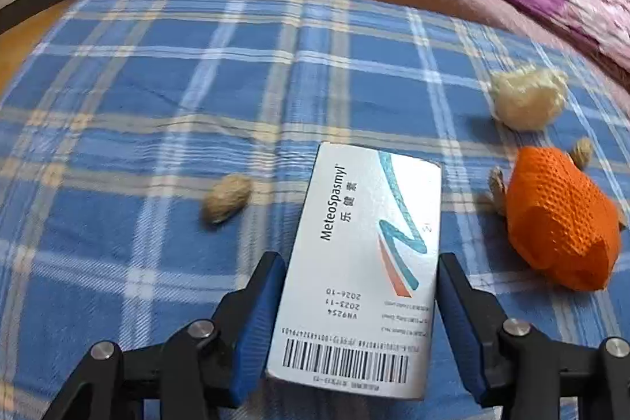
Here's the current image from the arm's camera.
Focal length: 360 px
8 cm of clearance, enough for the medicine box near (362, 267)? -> yes
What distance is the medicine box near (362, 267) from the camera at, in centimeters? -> 11.2 cm
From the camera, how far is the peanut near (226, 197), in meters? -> 0.142 m
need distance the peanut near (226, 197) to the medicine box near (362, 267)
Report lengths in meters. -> 0.069 m
